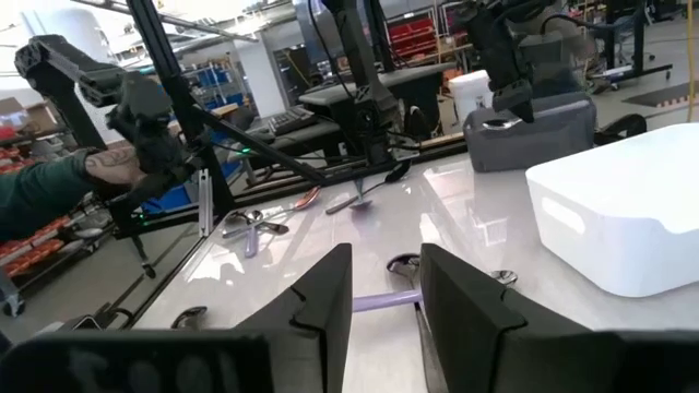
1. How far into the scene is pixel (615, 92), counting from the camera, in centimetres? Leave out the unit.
321.6
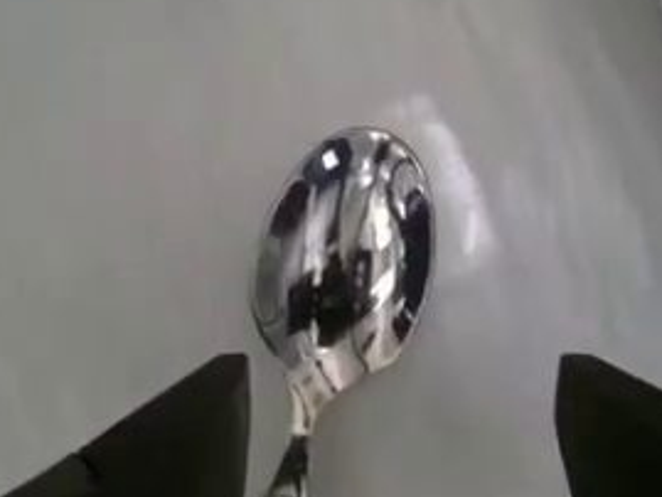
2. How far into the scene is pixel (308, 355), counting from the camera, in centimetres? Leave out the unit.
13.8
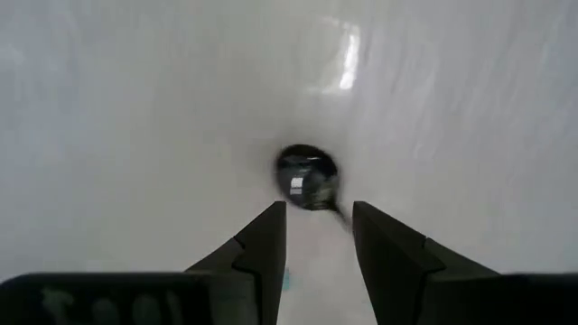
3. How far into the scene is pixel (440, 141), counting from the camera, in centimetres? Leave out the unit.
18.9
